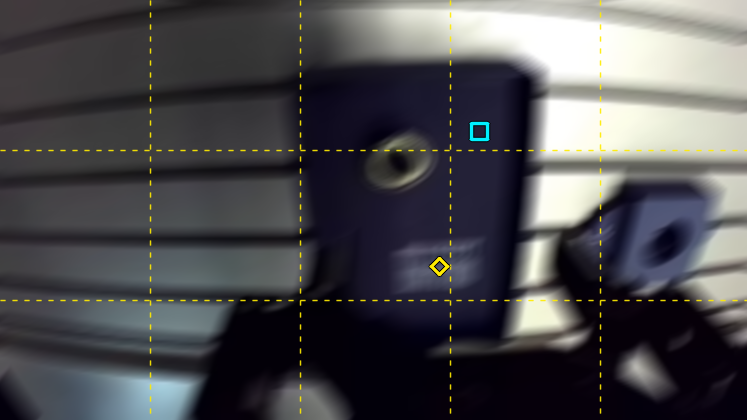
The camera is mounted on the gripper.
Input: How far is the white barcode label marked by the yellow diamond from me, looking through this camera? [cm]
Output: 30.6
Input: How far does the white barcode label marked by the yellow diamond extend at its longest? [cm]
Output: 5.1
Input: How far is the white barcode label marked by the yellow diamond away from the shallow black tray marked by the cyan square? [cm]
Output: 9.5
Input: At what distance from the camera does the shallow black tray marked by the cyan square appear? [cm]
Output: 26.4
